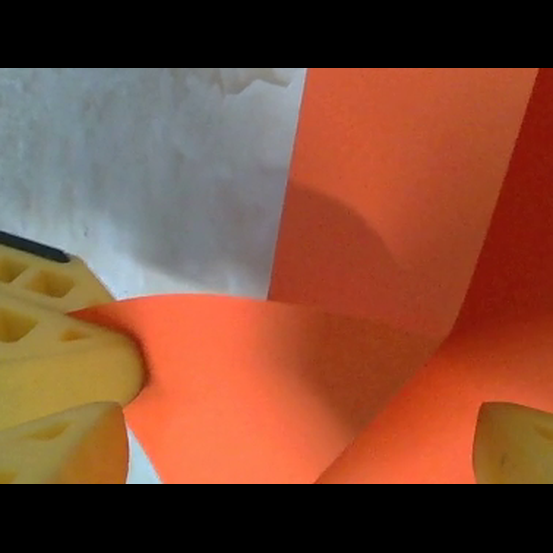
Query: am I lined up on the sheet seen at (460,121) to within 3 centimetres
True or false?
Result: false
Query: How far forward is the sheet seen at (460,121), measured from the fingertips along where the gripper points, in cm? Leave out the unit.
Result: 5.3
